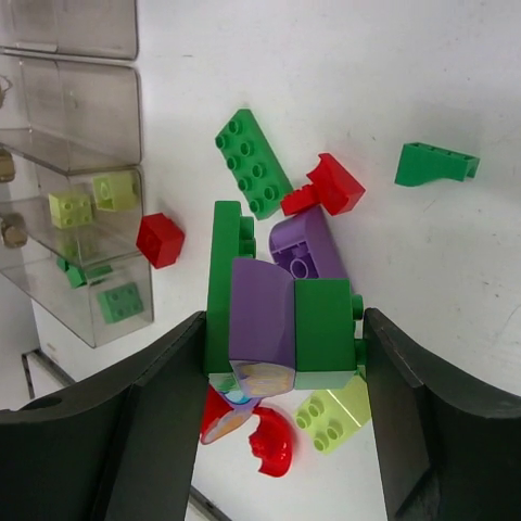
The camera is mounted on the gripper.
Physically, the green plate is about 6.3 cm in length.
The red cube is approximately 4.0 cm in width.
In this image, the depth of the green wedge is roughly 19.1 cm.
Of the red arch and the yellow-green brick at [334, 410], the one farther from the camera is the red arch.
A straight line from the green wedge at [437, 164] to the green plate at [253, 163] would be 11.9 cm long.
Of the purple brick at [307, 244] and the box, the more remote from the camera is the box.
